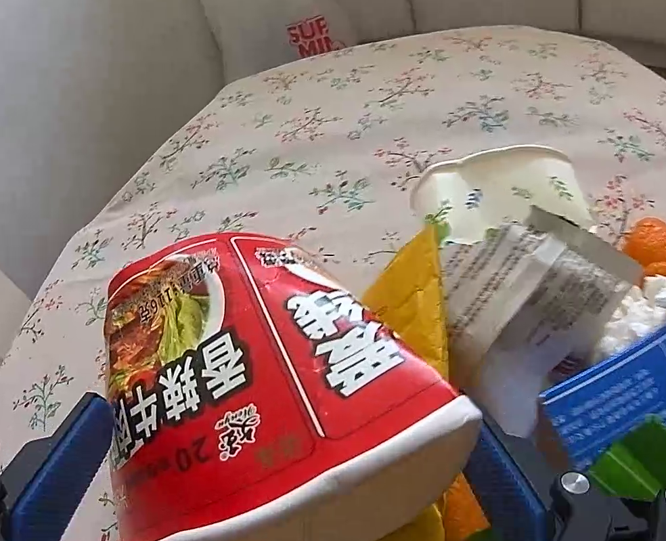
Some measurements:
- Which lies at the greater depth: point (13,336) or point (133,373)? Answer in a sentence.
- In this photo, of point (13,336) and point (133,373), the more distant one is point (13,336).
- What's the range from the camera to point (312,293) in mm? Answer in a sentence.
- The depth of point (312,293) is 102 millimeters.
- Please give distance of point (461,430) from point (445,23). Report lengths in mm. Answer in a sentence.
- Point (461,430) and point (445,23) are 971 millimeters apart.
- What's the distance from my viewpoint to point (445,23) in mm? Answer in a sentence.
- The estimated depth of point (445,23) from the camera is 807 millimeters.
- Point (369,342) closer than 40 millimeters to the lens? Return a boolean.
- false
- distance camera point (461,430)
Report lengths in mm. Answer in a sentence.
- From where the picture was taken, point (461,430) is about 75 millimeters away.
- Find the distance between point (606,464) and the camera. Report lengths in mm. Answer in a sentence.
- In this image, the depth of point (606,464) is roughly 84 millimeters.
